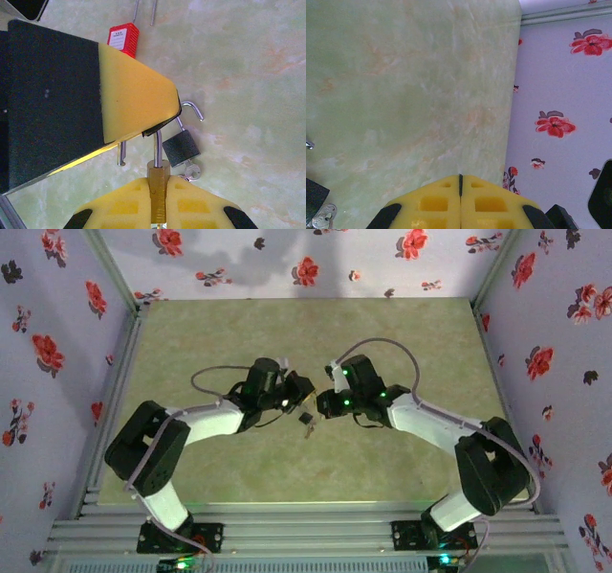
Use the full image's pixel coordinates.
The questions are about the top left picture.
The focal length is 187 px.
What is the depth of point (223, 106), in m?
0.19
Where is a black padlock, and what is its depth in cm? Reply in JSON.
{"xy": [181, 147], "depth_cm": 18.5}
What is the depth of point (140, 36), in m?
0.26
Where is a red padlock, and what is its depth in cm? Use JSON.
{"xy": [124, 38], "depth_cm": 24.1}
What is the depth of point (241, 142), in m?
0.17
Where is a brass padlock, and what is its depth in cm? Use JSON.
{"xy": [158, 195], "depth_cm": 7.9}
